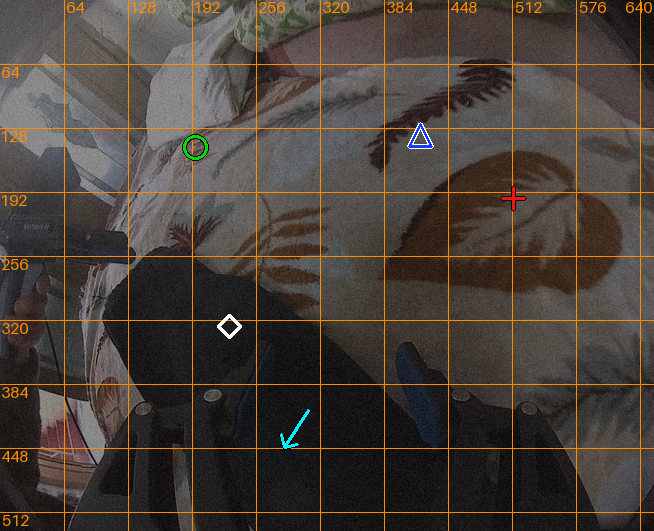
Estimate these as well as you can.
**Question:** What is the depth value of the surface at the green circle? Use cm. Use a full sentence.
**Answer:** The surface at the green circle is at a depth of 37.0 cm.

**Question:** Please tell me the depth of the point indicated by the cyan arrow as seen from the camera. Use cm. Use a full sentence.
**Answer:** The picture puts the point indicated by the cyan arrow at a depth of 10.5 cm.

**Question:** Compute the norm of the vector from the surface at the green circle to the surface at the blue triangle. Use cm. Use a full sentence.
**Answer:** The 3D distance between the surface at the green circle and the surface at the blue triangle comes to 40.8 cm.

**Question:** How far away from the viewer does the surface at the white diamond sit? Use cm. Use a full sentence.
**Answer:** The scene depth at the surface at the white diamond is 14.5 cm.

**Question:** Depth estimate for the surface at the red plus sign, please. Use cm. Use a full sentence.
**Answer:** The camera sees the surface at the red plus sign at a depth of 11.6 cm.

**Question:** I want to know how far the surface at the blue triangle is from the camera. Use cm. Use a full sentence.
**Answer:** The camera's distance to the surface at the blue triangle comes out to 16.3 cm.

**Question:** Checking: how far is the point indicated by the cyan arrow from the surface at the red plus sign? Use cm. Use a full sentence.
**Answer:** The vector from the point indicated by the cyan arrow to the surface at the red plus sign has a length of 18.9 cm.

